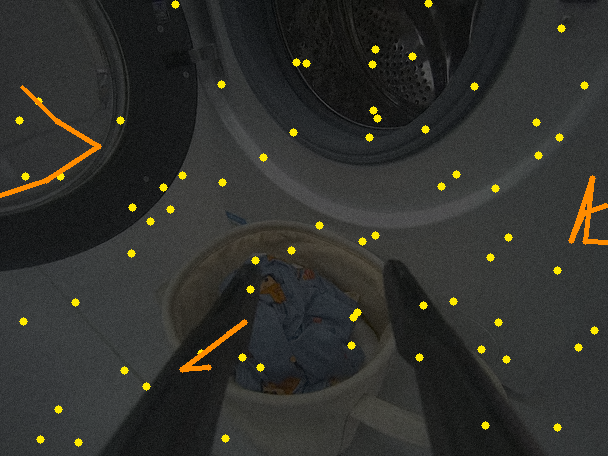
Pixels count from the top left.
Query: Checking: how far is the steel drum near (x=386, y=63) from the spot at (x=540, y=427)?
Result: Close to 26.4 inches.
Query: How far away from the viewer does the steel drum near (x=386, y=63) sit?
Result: Estimated at 24.7 inches.
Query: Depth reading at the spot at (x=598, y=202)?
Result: Approximately 8.7 inches.
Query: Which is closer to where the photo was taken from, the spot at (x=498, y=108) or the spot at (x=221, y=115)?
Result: The spot at (x=498, y=108), by the look of it.
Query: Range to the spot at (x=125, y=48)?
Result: I'd say 14.0 inches.
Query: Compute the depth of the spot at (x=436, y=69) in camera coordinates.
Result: 22.8 inches or so.
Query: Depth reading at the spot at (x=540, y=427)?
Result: The camera is 15.4 inches from the spot at (x=540, y=427).
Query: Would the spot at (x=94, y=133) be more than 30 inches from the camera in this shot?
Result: no
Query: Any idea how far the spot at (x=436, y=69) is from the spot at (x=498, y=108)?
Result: Just about 15.6 inches.
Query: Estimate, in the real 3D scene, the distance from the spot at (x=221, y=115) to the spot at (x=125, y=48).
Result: Looks like 5.9 inches.
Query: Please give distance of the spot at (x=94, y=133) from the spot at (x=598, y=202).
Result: That's roughly 20.1 inches.
